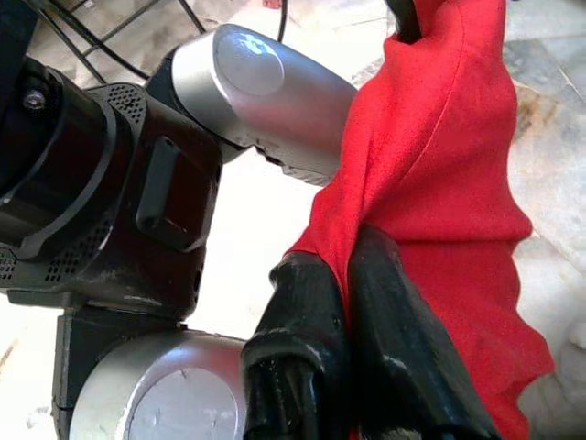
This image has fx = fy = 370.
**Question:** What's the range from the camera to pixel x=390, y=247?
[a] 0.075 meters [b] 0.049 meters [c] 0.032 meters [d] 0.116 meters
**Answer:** a

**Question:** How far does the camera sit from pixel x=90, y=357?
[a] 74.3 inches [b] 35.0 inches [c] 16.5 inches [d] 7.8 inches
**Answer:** d

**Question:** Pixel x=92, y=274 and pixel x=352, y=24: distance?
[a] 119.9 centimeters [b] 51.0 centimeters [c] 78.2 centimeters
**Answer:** a

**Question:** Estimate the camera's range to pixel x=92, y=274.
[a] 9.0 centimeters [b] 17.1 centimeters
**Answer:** b

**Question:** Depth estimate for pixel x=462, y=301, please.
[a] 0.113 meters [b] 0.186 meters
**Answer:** a

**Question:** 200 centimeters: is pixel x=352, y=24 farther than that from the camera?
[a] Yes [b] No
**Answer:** b

